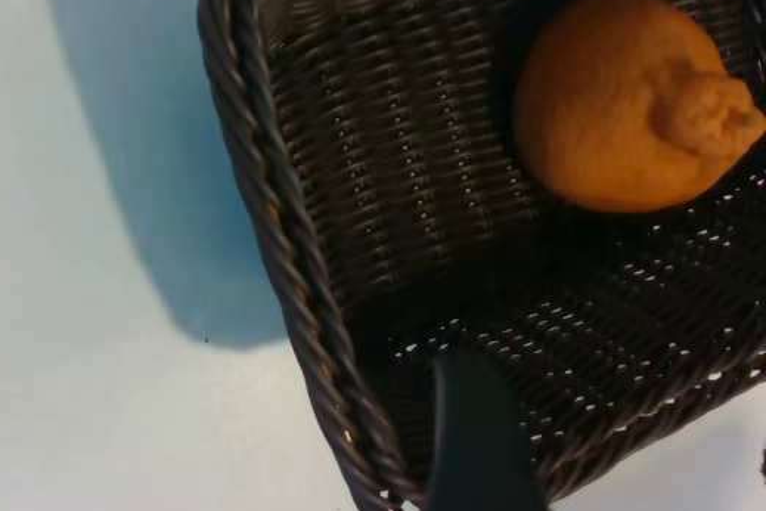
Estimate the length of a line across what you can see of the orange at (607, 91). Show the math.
Actual size ≈ 9.4 cm
Endpoints: (544, 28), (706, 189)
Size in the image = sqrt((706 - 544)^2 + (189 - 28)^2) = 228 px
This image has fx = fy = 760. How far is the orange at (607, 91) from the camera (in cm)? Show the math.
Distance from the camera = focal length * actual size / size in the image = 760 * 9.4 / 228 = 31.3 cm
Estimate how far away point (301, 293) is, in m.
0.237
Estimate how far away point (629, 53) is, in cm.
30.5
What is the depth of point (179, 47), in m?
0.314
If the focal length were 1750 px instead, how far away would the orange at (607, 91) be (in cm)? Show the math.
Distance from the camera = focal length * actual size / size in the image = 1750 * 9.4 / 228 = 72.1 cm
